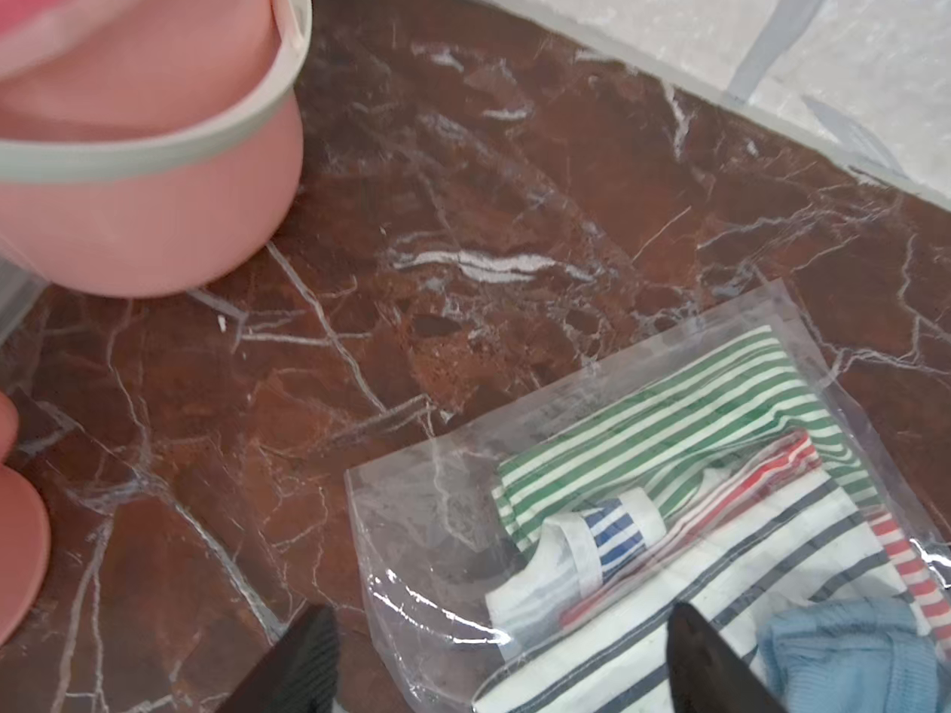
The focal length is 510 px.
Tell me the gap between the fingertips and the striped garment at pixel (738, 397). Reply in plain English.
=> The distance from the fingertips to the striped garment at pixel (738, 397) is 0.232 m.
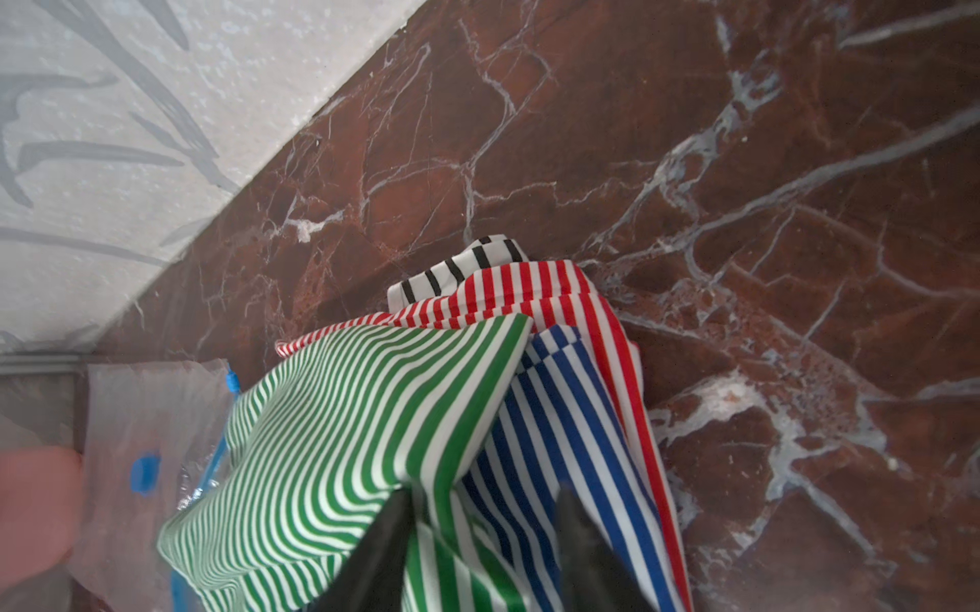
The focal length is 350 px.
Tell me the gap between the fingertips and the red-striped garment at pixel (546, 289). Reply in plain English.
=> The distance from the fingertips to the red-striped garment at pixel (546, 289) is 0.099 m.
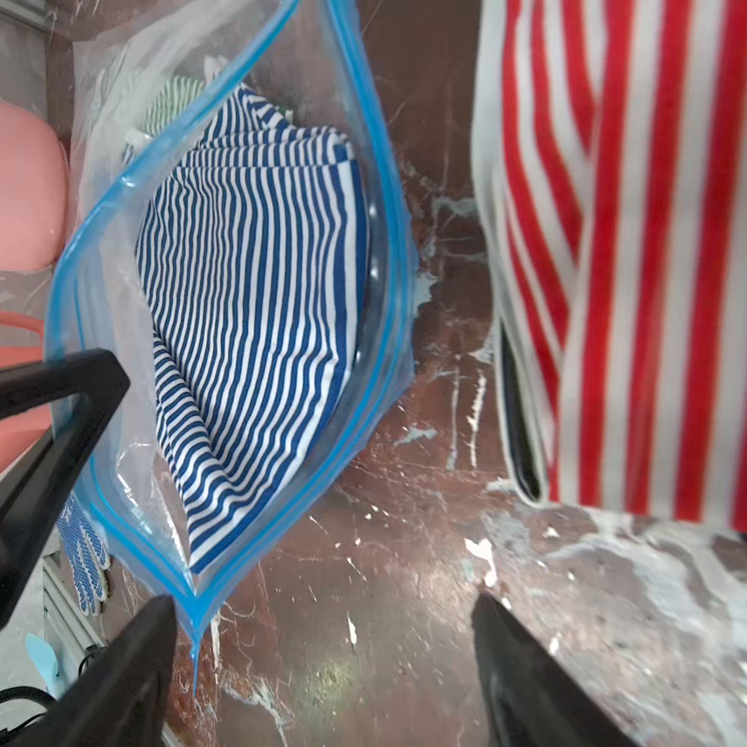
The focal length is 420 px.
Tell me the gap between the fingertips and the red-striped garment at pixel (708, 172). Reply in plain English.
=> The distance from the fingertips to the red-striped garment at pixel (708, 172) is 0.116 m.
